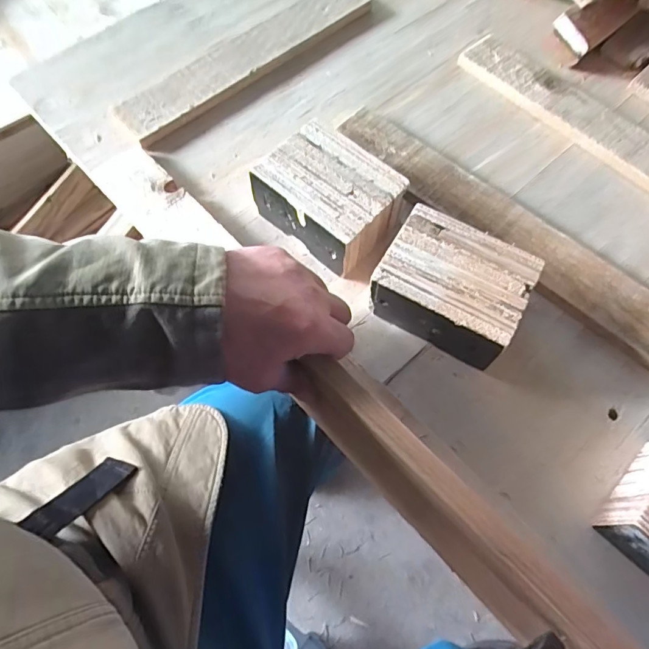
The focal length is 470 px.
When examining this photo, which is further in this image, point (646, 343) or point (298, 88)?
point (298, 88)

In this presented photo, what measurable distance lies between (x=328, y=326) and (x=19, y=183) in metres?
1.203

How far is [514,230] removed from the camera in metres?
0.467

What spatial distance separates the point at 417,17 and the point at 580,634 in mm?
739

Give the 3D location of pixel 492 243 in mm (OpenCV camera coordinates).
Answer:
(144, -69, 404)

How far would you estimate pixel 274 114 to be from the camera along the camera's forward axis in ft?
1.845

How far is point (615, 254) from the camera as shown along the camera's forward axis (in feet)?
1.563

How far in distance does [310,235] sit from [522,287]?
0.190m

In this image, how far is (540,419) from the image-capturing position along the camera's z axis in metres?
0.406

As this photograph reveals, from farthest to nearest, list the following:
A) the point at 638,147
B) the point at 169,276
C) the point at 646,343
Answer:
the point at 638,147 > the point at 646,343 > the point at 169,276

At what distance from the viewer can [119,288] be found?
28.4 cm

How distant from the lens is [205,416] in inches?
18.67

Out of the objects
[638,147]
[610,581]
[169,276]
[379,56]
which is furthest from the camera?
[379,56]

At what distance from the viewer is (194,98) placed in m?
0.557

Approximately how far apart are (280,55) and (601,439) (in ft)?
1.863

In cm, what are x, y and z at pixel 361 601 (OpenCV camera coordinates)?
(7.2, 53.7, 91.3)

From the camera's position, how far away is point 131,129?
1.741 ft

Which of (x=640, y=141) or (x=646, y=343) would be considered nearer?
(x=646, y=343)

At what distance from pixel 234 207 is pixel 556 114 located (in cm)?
38.9

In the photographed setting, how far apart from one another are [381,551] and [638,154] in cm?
79.6

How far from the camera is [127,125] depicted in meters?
0.534

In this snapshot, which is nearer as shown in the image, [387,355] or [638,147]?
[387,355]

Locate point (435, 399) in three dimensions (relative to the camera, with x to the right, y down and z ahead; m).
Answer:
(0.094, 0.064, 0.402)
